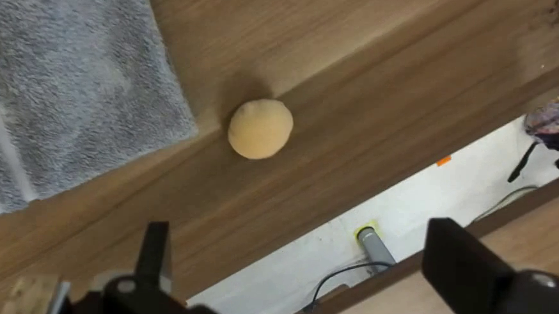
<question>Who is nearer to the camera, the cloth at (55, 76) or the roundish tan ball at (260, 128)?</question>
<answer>cloth</answer>
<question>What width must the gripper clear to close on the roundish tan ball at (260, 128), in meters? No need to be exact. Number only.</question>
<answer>0.05</answer>
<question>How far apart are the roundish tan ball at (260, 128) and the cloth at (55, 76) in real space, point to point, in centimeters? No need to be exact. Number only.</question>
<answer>15</answer>
